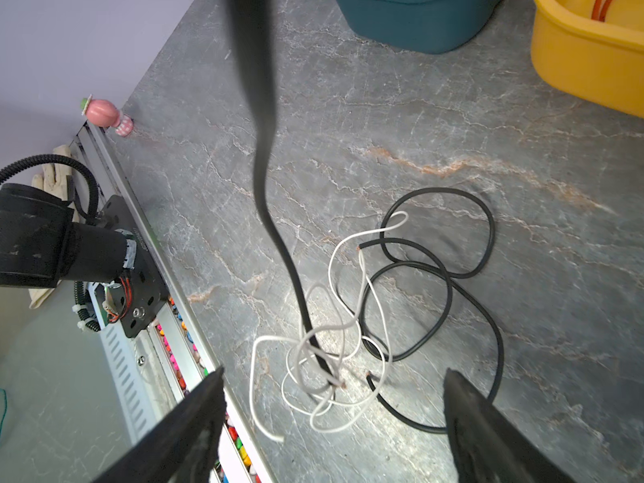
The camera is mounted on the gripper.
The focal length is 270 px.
Prompt: Does the gripper overshoot the yellow bin at (626,62) with its fingertips when it advances 5 centimetres in its pointing direction? True or false?
Response: false

Prompt: Which side should the gripper move toward to increase its distance from the yellow bin at (626,62)?
Response: left

Prompt: Is a 40 centimetres forward movement of the gripper going to overshoot the teal bin at (427,25) with the fingertips? True or false?
Response: true

Prompt: Quick question: if the gripper goes left, does it move toward the teal bin at (427,25)? True or false?
Response: false

